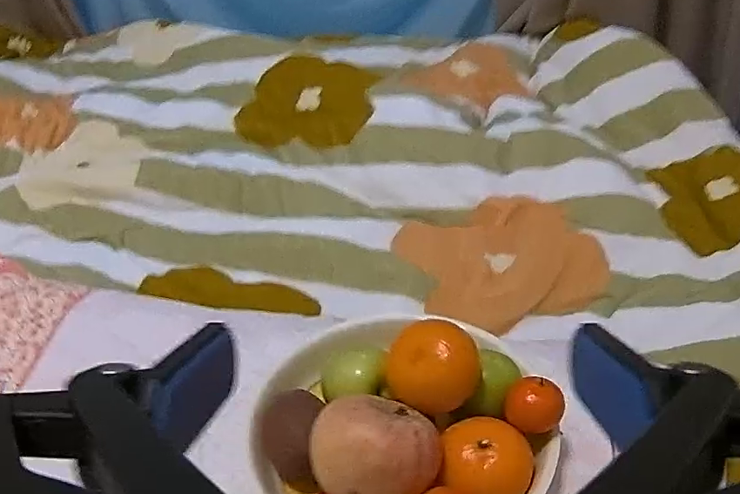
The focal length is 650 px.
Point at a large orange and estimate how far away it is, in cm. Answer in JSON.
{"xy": [433, 357], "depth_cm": 36.4}
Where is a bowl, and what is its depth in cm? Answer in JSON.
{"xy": [299, 368], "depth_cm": 43.2}
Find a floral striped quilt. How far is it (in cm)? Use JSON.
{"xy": [526, 188], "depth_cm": 91.0}
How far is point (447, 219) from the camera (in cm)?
88.9
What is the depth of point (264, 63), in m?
1.198
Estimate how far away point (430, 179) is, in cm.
92.8
